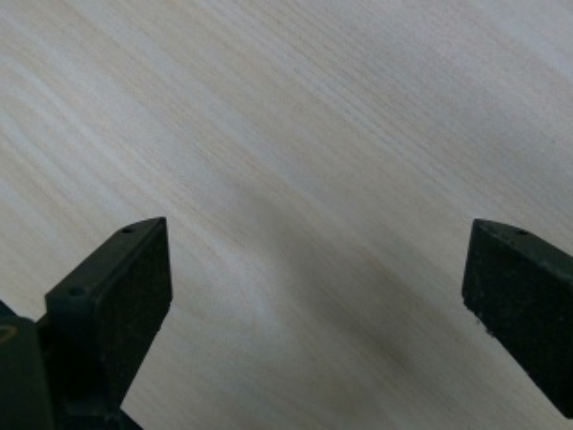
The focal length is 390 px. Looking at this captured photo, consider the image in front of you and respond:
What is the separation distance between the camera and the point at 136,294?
0.08 m

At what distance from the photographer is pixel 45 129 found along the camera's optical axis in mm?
147

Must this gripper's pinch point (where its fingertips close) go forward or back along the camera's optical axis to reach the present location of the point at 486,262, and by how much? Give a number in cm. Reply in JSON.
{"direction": "back", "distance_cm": 2.4}

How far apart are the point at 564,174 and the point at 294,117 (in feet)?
0.29

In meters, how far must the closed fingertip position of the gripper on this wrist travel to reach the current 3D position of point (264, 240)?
0.03

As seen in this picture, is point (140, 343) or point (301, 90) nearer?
point (140, 343)

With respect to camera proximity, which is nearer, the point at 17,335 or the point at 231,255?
the point at 17,335

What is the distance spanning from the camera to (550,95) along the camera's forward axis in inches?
4.88

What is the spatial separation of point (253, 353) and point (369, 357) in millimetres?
43

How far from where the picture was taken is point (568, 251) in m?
0.13

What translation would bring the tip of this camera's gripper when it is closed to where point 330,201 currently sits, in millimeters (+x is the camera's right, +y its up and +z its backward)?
(8, 11, -24)

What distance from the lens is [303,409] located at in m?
0.15

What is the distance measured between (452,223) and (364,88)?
54 mm

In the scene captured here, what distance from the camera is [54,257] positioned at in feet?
0.50

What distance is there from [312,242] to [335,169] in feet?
0.09

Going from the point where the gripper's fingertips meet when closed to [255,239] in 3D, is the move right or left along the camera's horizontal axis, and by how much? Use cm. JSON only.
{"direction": "left", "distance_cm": 1.9}

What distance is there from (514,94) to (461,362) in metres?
0.09

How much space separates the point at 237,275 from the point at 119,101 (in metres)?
0.08

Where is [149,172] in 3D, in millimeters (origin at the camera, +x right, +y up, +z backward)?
(-51, 16, -144)

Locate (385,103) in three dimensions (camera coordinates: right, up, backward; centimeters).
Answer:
(3.3, 3.7, -13.0)

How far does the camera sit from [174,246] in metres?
0.14

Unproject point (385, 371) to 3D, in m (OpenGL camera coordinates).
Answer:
(0.036, -0.056, -0.140)

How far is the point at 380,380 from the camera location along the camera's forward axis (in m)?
0.14

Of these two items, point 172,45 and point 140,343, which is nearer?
point 140,343

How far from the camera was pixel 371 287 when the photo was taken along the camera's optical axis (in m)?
0.14
